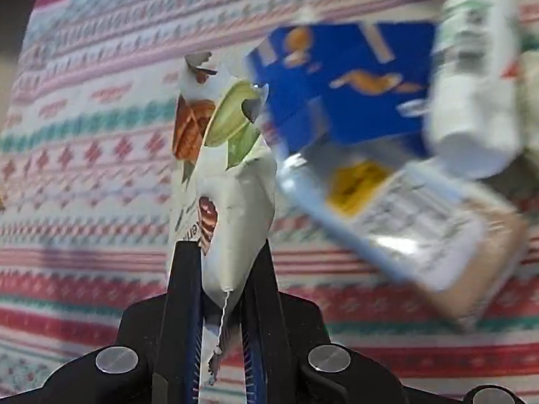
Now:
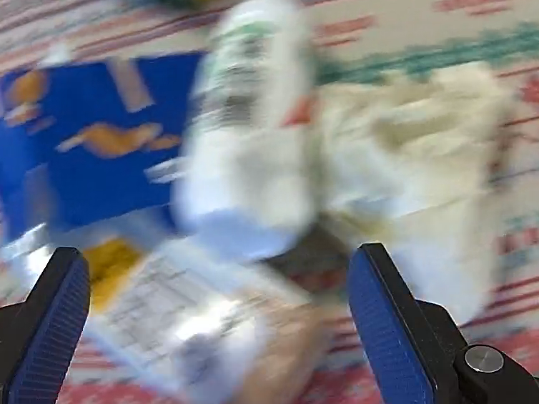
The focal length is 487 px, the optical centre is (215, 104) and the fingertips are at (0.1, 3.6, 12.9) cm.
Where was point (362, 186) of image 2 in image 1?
out of view
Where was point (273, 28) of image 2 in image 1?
[490, 3]
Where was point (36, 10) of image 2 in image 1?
out of view
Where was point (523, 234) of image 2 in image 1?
out of view
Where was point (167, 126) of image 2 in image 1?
[407, 76]
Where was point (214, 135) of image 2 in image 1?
[455, 79]
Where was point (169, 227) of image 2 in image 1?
[414, 150]
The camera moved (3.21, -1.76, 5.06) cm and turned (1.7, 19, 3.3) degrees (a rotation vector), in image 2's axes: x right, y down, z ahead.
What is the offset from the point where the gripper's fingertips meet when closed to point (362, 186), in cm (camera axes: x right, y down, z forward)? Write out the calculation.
In image 1: out of view, so can't triangulate
Depth: about 14.8 cm
Right of the camera: about 4.7 cm
Down from the camera: about 2.6 cm
Offset = (right, down, depth) - fingertips = (4.7, 2.6, 14.8) - (0.1, 3.6, 12.9) = (4.6, -1.0, 1.9) cm
Between the fingers? no
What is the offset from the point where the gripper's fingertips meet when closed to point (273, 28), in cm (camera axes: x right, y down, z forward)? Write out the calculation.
In image 1: (490, 3)
Lens distortion: too large to triangulate
Depth: about 17.5 cm
Right of the camera = (x - centre x) * depth / focal length = (273 - 215) * 17.5 / 487 = 2.1 cm
Down from the camera = (y - centre y) * depth / focal length = (28 - 104) * 17.5 / 487 = -2.7 cm
Offset = (right, down, depth) - fingertips = (2.1, -2.7, 17.5) - (0.1, 3.6, 12.9) = (2.0, -6.3, 4.6) cm
Between the fingers? no
